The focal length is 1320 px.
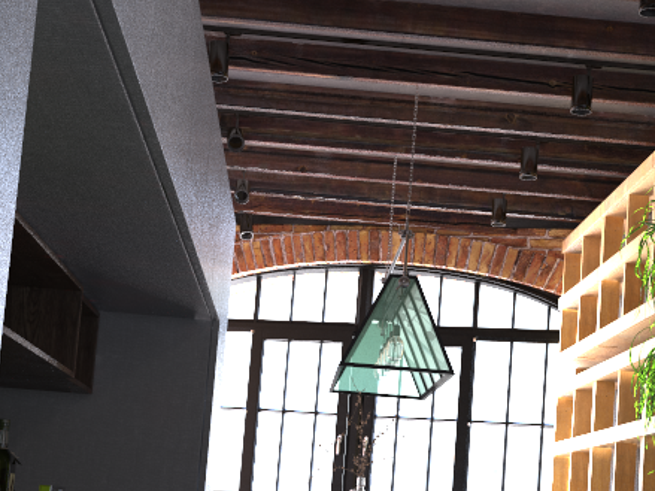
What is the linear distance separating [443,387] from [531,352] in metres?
3.23

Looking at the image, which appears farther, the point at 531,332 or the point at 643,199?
the point at 531,332

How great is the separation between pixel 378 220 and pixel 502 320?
38.1 m

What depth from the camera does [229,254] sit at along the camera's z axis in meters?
4.13

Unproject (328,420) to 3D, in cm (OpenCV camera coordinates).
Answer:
(5, 595, 4479)

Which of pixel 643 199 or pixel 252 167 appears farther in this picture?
pixel 252 167

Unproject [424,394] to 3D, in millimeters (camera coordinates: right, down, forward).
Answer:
(454, 697, 6147)

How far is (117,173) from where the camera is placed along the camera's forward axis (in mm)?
2280

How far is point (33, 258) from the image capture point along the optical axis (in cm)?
302

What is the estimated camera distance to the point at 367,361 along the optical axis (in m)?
5.19

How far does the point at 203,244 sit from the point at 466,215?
16.1ft

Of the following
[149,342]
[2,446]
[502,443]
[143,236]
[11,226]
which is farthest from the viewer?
[502,443]

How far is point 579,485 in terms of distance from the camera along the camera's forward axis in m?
6.81

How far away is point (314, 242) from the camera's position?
319 inches

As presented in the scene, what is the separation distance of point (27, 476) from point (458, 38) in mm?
2202

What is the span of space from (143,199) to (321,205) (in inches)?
212

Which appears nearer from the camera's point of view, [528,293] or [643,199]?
[643,199]

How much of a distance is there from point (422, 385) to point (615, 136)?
142cm

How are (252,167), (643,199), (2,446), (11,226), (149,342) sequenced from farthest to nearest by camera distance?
(252,167) → (643,199) → (149,342) → (2,446) → (11,226)

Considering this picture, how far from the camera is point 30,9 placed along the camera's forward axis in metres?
1.10

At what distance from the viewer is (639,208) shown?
20.2 ft

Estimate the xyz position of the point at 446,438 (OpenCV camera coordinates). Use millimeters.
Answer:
(4071, 6554, 44683)

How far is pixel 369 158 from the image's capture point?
6.87m
